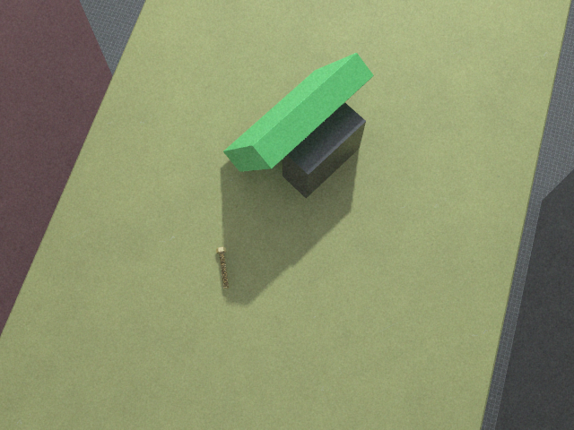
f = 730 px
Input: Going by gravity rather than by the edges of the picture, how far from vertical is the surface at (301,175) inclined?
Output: 1°
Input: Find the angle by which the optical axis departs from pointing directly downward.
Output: 19°
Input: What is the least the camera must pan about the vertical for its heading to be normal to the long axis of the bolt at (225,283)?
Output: 81°
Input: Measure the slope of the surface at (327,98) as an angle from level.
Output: 28°
